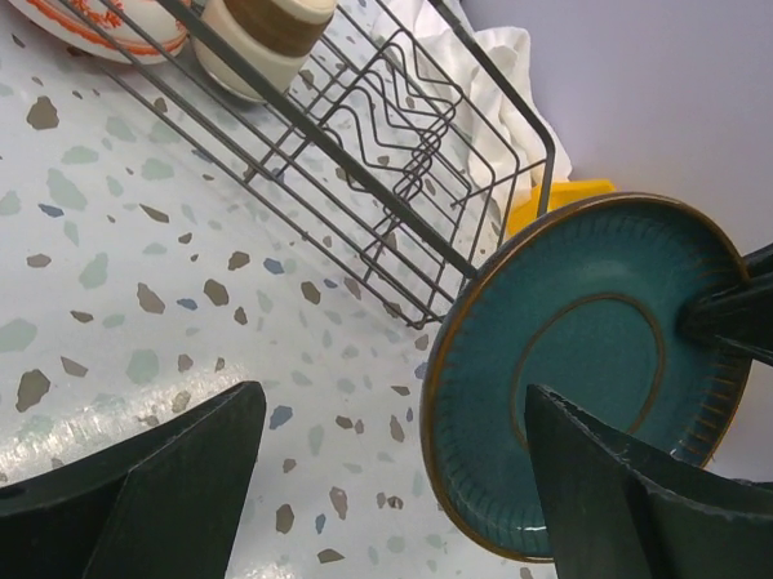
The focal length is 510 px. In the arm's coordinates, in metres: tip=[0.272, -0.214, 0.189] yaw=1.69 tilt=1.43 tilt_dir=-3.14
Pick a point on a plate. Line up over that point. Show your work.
Plate: pixel (569, 310)
Where the gripper would land: (190, 494)
Offset right in the picture ≈ 0.053 m
Offset up in the picture ≈ 0.037 m
Picture right, in the arm's axes = (cos(yaw), sin(yaw)) = (cos(1.69), sin(1.69)) = (-0.119, 0.993)
Picture up, in the arm's axes = (-sin(yaw), cos(yaw)) = (-0.993, -0.119)
Move = offset right * picture right + offset up * picture up = 0.053 * (-0.119, 0.993) + 0.037 * (-0.993, -0.119) = (-0.043, 0.048) m
Target = tip + move = (0.272, -0.214) + (-0.043, 0.048) = (0.229, -0.166) m
Distance to move = sqrt((-0.043)^2 + 0.048^2) = 0.064 m
Lined up already (within 0.02 m)? 0.064 >= 0.02, so no
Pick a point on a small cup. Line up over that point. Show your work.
Small cup: pixel (274, 32)
Where the gripper would land: (190, 494)
Offset right in the picture ≈ -0.040 m (as if seen from straight overhead; perspective puts the point's pixel right of the landing spot)
Offset up in the picture ≈ 0.268 m
Picture right, in the arm's axes = (cos(yaw), sin(yaw)) = (cos(1.69), sin(1.69)) = (-0.119, 0.993)
Picture up, in the arm's axes = (-sin(yaw), cos(yaw)) = (-0.993, -0.119)
Move = offset right * picture right + offset up * picture up = -0.040 * (-0.119, 0.993) + 0.268 * (-0.993, -0.119) = (-0.261, -0.072) m
Target = tip + move = (0.272, -0.214) + (-0.261, -0.072) = (0.011, -0.286) m
Distance to move = sqrt((-0.261)^2 + (-0.072)^2) = 0.271 m
Lined up already (within 0.02 m)? 0.271 >= 0.02, so no
